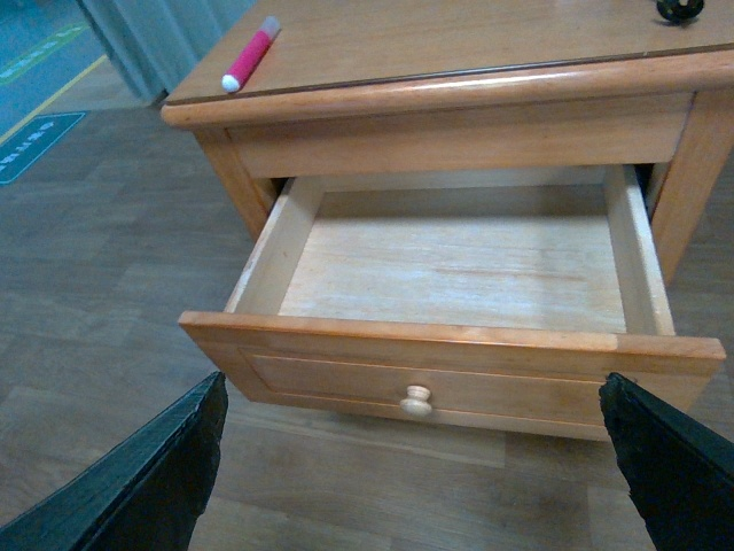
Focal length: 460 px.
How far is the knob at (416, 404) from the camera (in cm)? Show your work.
True span ≈ 2.3 cm
Endpoints: (416, 386), (416, 416)
Span in pixels = 416 − 386 = 30 px
Distance from the camera = focal length × true span ÷ span in pixels = 460 × 2.3 ÷ 30 = 35.3 cm
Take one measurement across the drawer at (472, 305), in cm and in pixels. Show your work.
True span ≈ 35.9 cm
Endpoints: (183, 313), (666, 300)
Span in pixels = √((666 − 183)² + (313 − 300)²) = 483 px
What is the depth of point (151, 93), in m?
1.642
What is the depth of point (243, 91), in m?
0.390
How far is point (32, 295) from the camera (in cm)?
107.9
